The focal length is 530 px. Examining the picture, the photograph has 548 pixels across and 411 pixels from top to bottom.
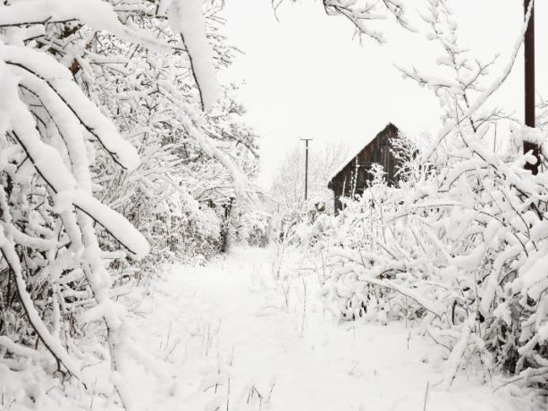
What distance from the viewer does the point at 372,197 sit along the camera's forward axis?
7.69 meters

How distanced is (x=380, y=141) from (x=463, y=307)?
73.5 feet

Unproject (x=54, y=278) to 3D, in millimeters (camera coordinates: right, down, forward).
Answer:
(-1110, 371, 2816)

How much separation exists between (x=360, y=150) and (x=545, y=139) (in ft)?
75.1

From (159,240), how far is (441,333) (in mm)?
5168

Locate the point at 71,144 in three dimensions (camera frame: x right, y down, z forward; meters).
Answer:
(-0.42, -0.13, 1.15)

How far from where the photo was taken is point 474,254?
351 cm

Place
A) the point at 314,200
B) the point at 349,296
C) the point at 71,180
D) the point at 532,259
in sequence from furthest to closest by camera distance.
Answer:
1. the point at 314,200
2. the point at 349,296
3. the point at 532,259
4. the point at 71,180

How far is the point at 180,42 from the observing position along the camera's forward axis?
3791 mm

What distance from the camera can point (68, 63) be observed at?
2893 millimetres

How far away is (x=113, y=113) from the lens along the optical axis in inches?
167

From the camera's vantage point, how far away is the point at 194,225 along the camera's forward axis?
12326 mm

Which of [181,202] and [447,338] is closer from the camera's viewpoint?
[447,338]

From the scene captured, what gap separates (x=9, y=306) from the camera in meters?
3.33

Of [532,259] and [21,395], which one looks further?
[21,395]

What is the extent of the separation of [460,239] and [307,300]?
10.7ft

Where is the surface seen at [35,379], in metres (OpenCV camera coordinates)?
(-1.33, 0.98, 3.12)

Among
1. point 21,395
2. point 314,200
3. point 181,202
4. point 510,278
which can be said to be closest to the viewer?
point 21,395

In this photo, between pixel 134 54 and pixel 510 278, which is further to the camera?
pixel 134 54

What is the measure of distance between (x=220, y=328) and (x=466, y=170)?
3.12 metres

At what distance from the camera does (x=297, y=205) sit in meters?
23.1

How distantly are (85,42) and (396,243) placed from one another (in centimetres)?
351

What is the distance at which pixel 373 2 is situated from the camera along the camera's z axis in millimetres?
3630
